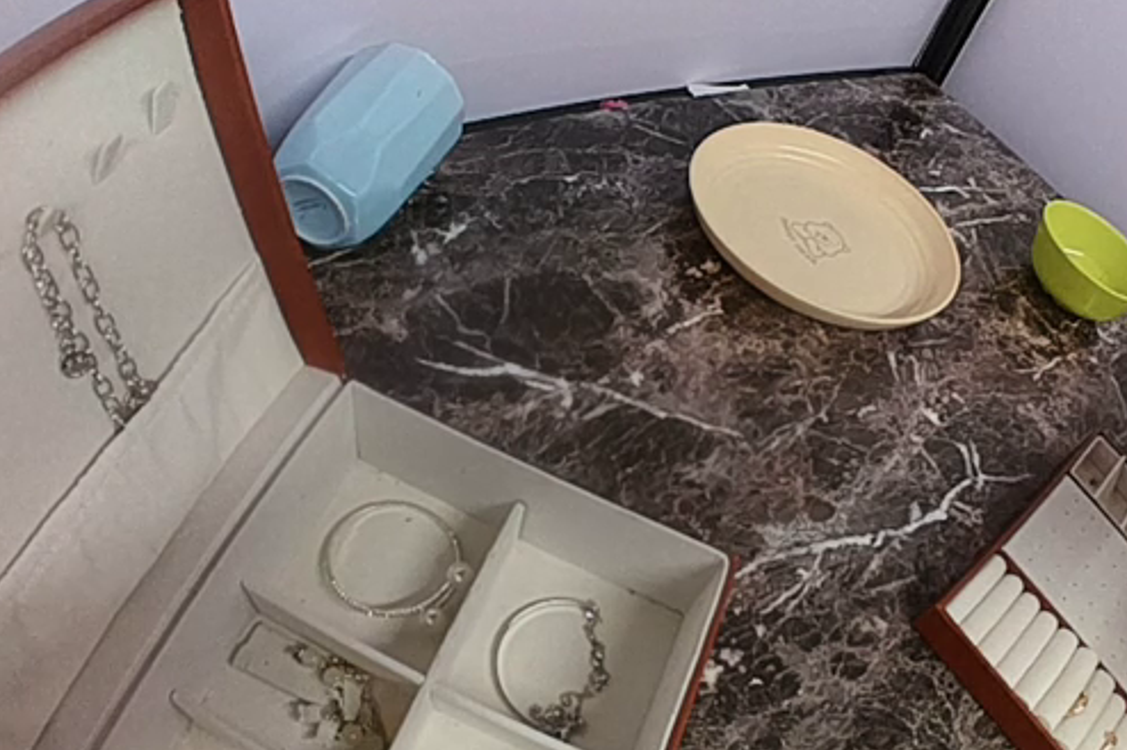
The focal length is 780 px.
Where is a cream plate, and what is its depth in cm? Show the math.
Position in the image: (815, 219)
Edge pixels: (692, 163), (953, 293)
Size in the image = √((953 - 692)² + (293 - 163)²) = 292 px
Physical size ≈ 19.6 cm
Depth = focal length × physical size / size in the image = 780 × 19.6 / 292 = 52.4 cm
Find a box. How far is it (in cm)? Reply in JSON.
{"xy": [1093, 602], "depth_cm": 37.4}
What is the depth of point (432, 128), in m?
0.406
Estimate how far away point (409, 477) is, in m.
0.324
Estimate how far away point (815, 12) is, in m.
0.671
